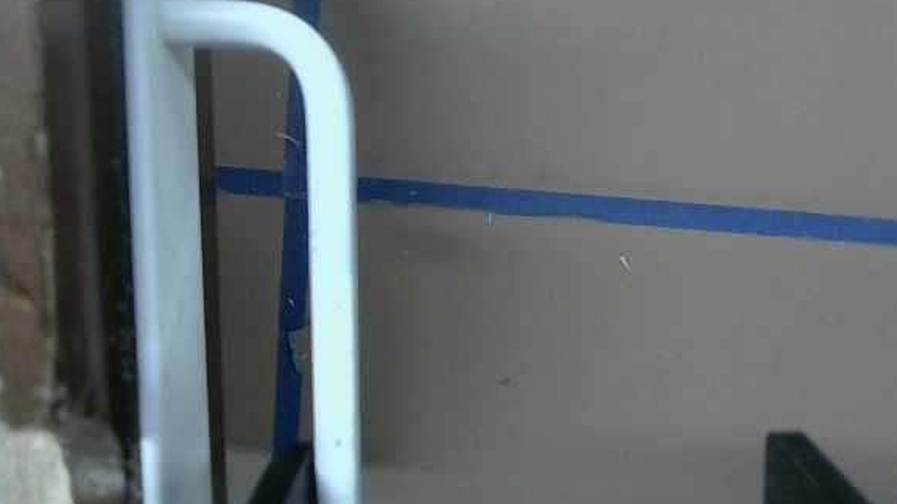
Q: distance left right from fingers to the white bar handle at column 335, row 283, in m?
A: Left by 0.039 m.
